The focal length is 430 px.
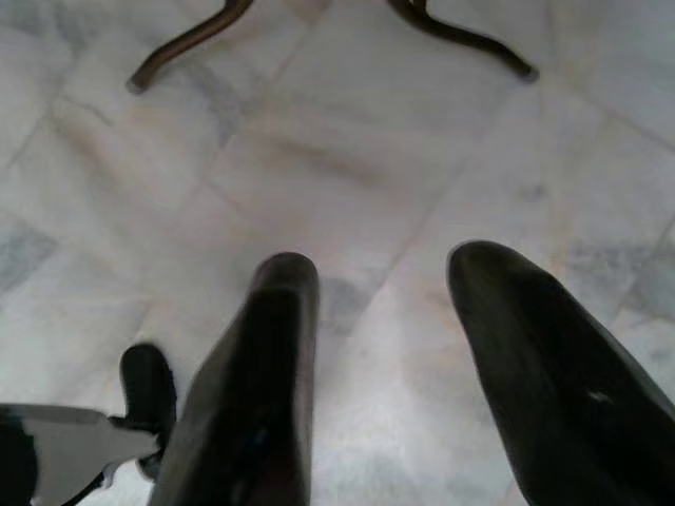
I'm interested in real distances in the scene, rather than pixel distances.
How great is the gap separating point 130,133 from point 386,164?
0.414 m

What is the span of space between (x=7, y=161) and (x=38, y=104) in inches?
4.11

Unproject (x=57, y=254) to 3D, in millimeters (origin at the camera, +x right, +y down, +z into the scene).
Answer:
(-444, 9, 671)

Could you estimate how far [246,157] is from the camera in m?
0.673

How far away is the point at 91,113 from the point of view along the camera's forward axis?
0.688 metres

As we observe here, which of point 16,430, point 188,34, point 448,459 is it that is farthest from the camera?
point 448,459

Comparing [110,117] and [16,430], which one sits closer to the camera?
[16,430]

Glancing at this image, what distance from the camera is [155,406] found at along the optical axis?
1.893 ft

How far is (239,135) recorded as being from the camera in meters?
0.676

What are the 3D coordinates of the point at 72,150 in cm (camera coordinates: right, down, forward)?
(-42.9, -15.9, 68.4)

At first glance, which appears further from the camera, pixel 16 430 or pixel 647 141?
pixel 647 141

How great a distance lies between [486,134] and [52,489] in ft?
2.240

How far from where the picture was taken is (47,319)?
0.663 meters

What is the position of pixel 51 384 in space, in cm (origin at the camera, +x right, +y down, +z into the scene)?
(-44.4, 20.9, 65.6)

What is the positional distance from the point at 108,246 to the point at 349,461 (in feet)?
1.638

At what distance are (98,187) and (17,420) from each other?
43.0cm

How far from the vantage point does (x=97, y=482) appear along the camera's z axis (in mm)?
422

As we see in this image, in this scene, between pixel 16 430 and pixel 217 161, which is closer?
pixel 16 430

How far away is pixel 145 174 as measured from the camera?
67.7cm

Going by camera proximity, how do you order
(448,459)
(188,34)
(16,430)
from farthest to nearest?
1. (448,459)
2. (188,34)
3. (16,430)

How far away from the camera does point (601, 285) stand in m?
0.655

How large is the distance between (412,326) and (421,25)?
41.5 centimetres

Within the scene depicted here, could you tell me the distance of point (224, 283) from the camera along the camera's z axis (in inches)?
25.95
